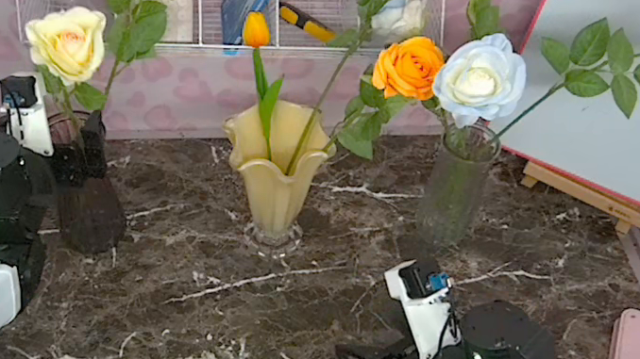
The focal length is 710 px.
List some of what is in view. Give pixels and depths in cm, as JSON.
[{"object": "yellow utility knife", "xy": [294, 14], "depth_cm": 99.8}]
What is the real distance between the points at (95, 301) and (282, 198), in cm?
31.4
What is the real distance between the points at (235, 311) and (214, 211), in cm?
18.6
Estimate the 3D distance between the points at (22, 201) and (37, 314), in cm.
34.6
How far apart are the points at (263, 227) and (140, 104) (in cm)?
35.2
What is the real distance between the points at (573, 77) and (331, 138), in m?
0.305
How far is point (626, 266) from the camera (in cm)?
105.7
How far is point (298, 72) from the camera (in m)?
1.180
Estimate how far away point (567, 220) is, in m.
1.110
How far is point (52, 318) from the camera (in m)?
1.011
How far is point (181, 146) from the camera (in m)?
1.227
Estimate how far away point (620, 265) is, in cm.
105.8
